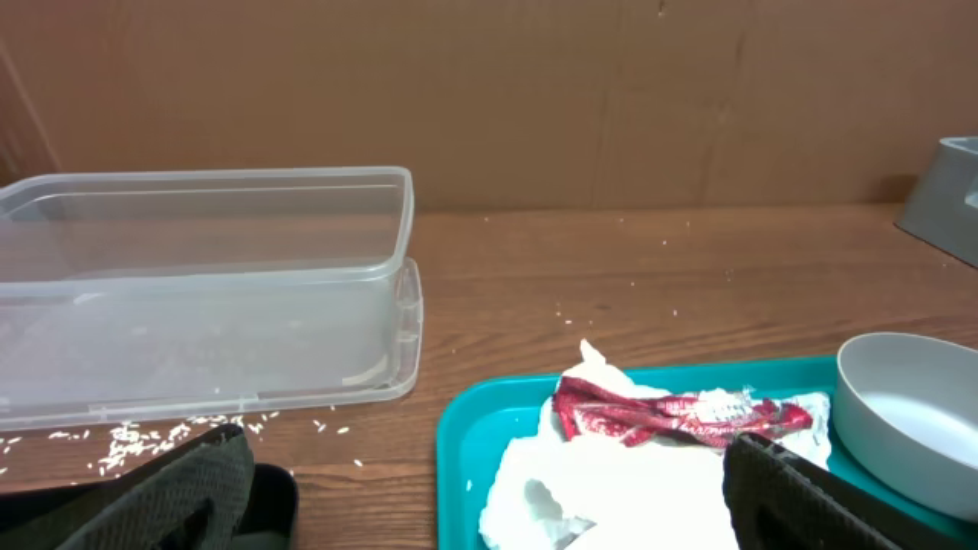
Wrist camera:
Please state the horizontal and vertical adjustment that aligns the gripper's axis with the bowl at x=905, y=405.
To center the bowl at x=905, y=405 on the tool axis, the gripper moves 0.275 metres to the right and 0.148 metres down.
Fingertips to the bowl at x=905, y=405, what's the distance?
From the end effector fingertips to the bowl it is 0.363 metres.
